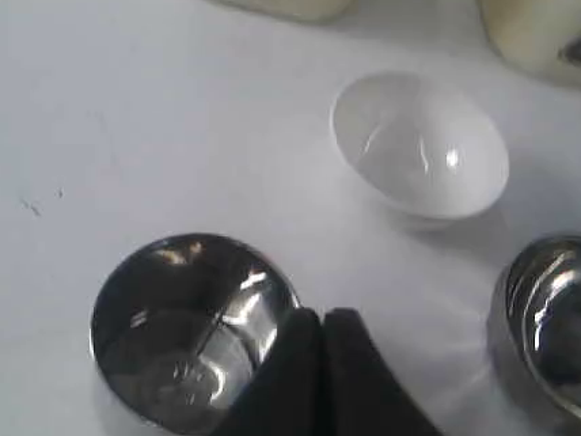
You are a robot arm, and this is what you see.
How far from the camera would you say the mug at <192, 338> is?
About 33 centimeters.
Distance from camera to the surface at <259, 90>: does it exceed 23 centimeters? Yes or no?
Yes.
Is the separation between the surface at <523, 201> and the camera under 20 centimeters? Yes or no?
No.
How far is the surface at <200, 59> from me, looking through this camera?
45 centimeters, roughly.
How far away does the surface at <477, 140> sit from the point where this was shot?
The depth is 45 centimeters.
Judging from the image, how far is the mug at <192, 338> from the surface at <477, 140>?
Looks like 24 centimeters.
